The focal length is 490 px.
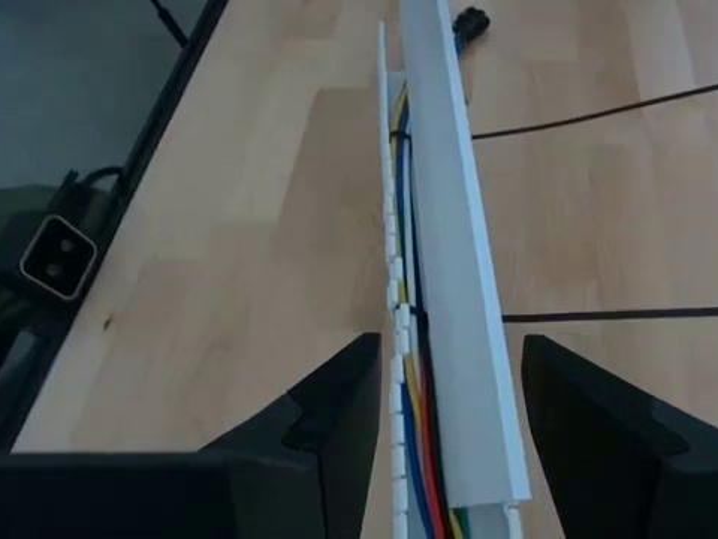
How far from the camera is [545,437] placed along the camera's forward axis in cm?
8.7

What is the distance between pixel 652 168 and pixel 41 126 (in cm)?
162.2

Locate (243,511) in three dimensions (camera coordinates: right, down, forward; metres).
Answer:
(-0.010, 0.020, 0.041)

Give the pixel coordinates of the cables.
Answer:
(415, 404)

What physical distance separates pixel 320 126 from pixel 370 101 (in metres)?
0.05

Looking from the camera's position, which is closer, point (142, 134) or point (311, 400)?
point (311, 400)

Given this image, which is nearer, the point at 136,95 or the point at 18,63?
the point at 136,95

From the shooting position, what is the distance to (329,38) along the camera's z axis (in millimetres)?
446

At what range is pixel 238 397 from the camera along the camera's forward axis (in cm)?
29.0

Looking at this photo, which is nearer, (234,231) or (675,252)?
(675,252)

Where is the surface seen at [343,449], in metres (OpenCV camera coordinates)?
(-0.002, 0.027, 0.073)

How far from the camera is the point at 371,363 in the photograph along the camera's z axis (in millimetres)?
91

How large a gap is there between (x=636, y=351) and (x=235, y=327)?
243mm

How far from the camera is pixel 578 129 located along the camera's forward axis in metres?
0.35

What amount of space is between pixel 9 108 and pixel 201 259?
61.92 inches

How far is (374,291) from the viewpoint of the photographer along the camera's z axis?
12.29 inches

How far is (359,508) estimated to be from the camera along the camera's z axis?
0.09 m

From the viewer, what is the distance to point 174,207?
1.218 feet
